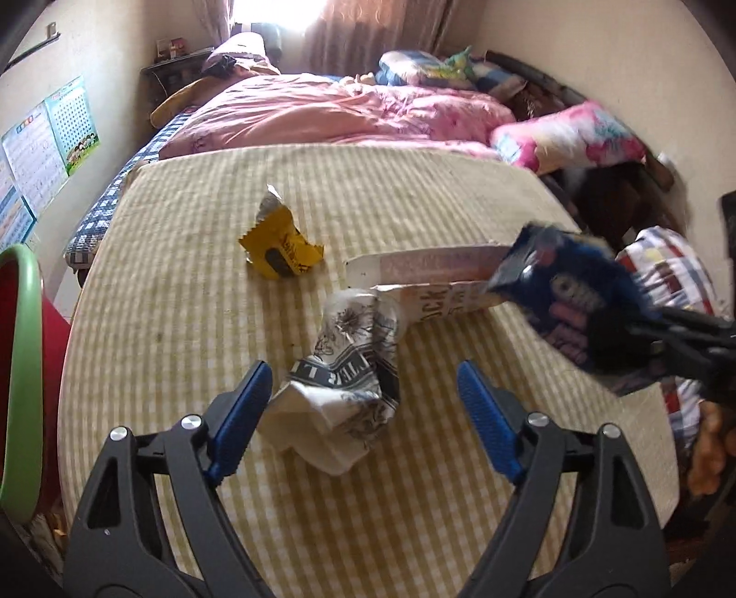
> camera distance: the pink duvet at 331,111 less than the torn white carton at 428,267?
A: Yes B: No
B
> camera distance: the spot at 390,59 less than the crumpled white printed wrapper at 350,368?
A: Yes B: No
B
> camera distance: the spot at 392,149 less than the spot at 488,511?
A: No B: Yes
A
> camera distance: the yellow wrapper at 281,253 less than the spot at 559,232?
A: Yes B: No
B
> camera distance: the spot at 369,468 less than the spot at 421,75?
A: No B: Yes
B
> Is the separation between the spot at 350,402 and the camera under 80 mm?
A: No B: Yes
A
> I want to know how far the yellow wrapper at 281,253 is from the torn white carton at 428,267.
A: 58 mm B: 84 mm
B
